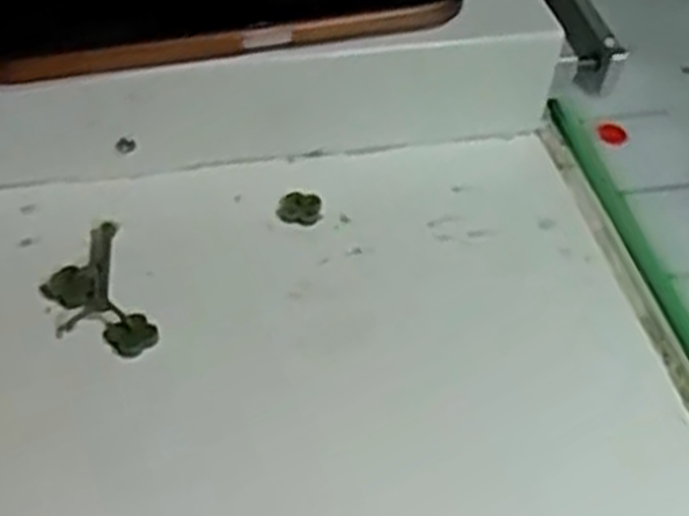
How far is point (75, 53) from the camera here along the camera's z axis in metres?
0.313

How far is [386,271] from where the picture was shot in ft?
1.110

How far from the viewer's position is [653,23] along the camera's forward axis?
43.0 cm

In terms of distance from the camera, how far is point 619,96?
0.390m

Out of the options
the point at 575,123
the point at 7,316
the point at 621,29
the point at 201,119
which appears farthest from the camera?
the point at 621,29

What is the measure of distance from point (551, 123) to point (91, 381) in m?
0.193

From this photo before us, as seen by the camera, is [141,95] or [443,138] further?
[443,138]

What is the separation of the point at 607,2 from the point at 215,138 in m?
0.187

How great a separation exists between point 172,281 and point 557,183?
14.0cm

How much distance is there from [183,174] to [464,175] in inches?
3.90

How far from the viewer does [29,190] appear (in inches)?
13.64

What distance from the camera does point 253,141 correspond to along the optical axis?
1.175ft

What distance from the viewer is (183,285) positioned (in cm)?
32.7

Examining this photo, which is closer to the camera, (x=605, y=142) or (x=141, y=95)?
(x=141, y=95)

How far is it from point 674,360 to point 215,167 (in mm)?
162

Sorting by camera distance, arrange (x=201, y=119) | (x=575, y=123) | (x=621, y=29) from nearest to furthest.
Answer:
(x=201, y=119) < (x=575, y=123) < (x=621, y=29)

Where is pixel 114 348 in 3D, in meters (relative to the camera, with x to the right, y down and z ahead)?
(-0.068, 0.027, 0.307)

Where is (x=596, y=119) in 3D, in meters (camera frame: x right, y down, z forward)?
(0.092, -0.050, 0.384)

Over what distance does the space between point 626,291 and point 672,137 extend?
0.232ft

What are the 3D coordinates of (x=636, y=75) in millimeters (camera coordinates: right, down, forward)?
(110, -69, 398)

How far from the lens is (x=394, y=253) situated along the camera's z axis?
13.51 inches

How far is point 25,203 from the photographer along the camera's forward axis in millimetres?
345

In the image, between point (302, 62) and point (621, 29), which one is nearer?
point (302, 62)
